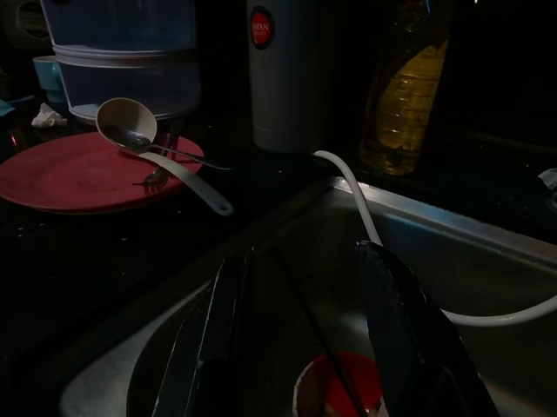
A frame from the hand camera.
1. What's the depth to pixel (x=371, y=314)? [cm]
around 9.5 cm
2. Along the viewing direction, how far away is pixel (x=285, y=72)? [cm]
around 43.9 cm
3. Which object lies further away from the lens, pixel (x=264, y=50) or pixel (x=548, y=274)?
pixel (x=264, y=50)
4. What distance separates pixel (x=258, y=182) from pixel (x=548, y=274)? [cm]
around 32.2 cm
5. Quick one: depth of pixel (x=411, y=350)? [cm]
around 7.0 cm
